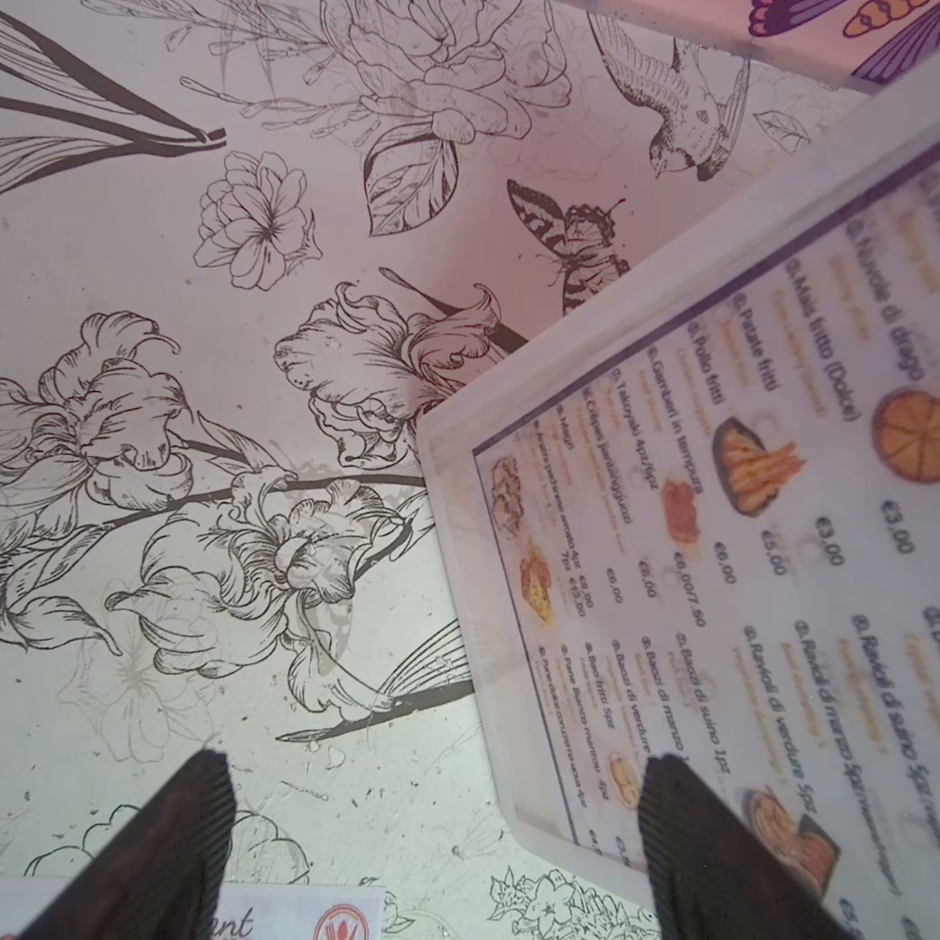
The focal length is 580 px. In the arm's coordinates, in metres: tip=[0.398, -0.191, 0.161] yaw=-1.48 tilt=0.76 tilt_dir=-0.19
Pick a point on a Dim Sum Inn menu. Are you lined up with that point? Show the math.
Dim Sum Inn menu: at (891, 535)
Spot straight below the gripper: (344, 688)
Error right in the image ≈ 0.086 m
Error up in the image ≈ 0.039 m
Image right, in the arm's axes = (cos(yaw), sin(yaw)) = (cos(-1.48), sin(-1.48)) = (0.091, -0.996)
Image up, in the arm's axes = (-sin(yaw), cos(yaw)) = (0.996, 0.091)
Move = error right × image right + error up × image up = 0.086 × (0.091, -0.996) + 0.039 × (0.996, 0.091) = (0.047, -0.082) m
Target = tip + move = (0.398, -0.191) + (0.047, -0.082) = (0.445, -0.273) m
Length of the move = √(0.047² + (-0.082)²) = 0.095 m
Lined up (within 0.02 m)? 0.095 ≥ 0.02, so no
